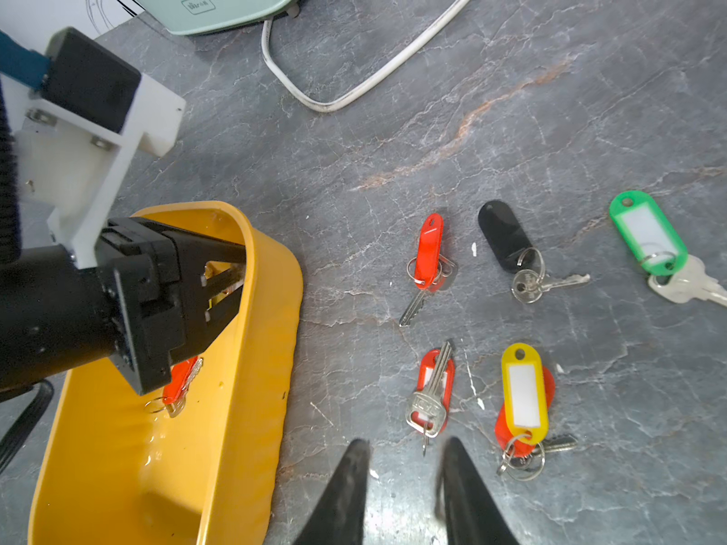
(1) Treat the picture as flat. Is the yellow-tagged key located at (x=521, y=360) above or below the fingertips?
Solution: In the picture, the yellow-tagged key located at (x=521, y=360) is above the fingertips.
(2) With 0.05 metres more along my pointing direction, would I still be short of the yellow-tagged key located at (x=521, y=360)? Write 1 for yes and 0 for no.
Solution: 1
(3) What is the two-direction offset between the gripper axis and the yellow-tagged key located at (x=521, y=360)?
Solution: It's 2.6 inches to the right and 1.3 inches down in the gripper's frame.
